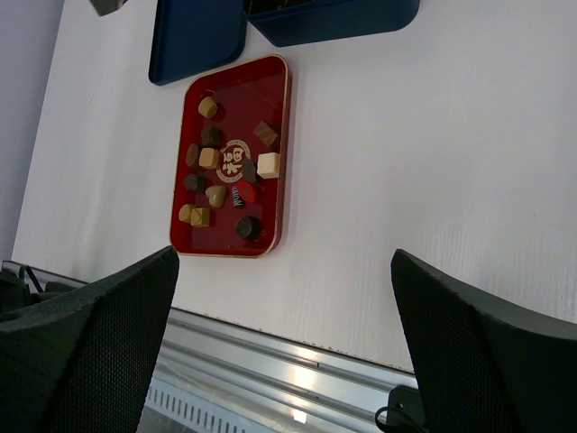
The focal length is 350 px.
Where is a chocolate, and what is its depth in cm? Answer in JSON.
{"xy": [249, 227], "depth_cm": 39.5}
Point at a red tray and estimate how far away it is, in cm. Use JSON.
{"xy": [251, 92], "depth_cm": 44.6}
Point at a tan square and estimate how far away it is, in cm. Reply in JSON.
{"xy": [209, 155], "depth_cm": 44.9}
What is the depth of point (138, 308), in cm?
11.1
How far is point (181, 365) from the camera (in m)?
0.436
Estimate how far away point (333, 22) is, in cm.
36.4
